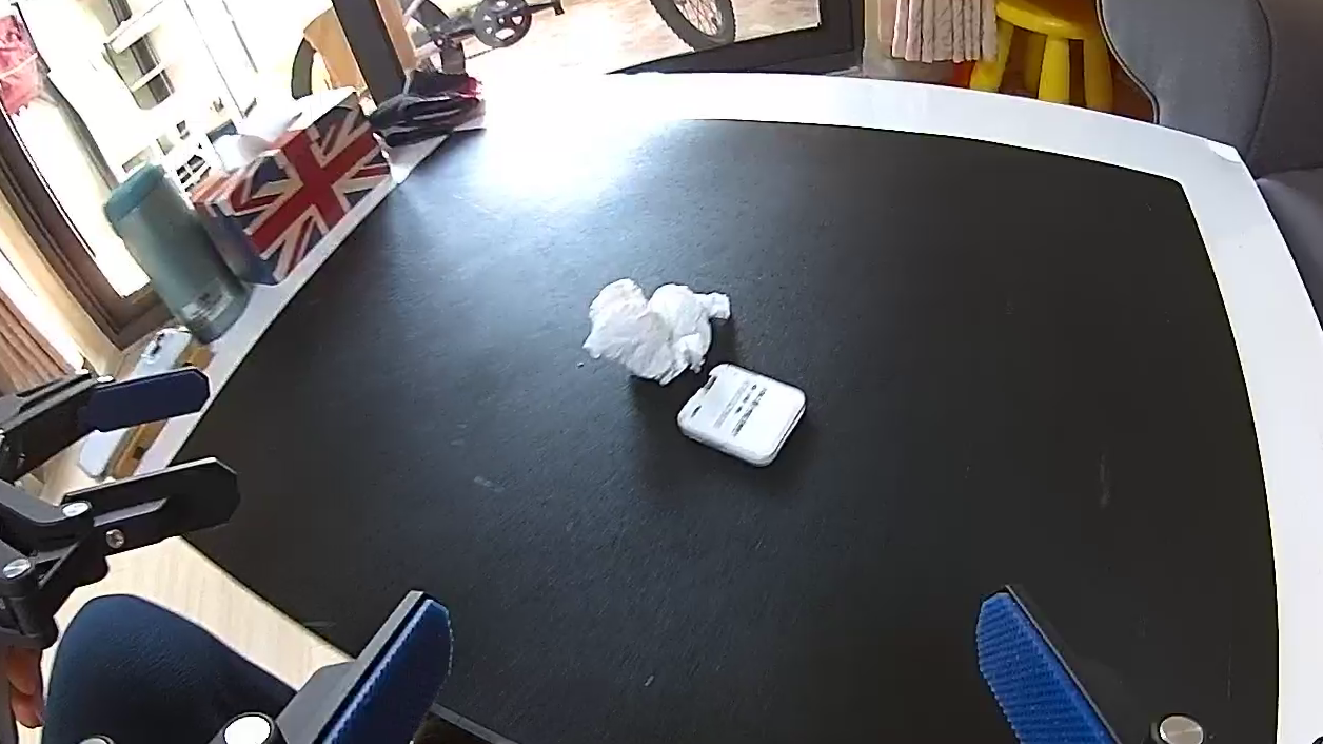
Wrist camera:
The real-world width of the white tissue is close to 5.7 cm.
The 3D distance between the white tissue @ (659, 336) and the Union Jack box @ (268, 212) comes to 38.3 cm.
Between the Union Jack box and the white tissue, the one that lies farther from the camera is the Union Jack box.
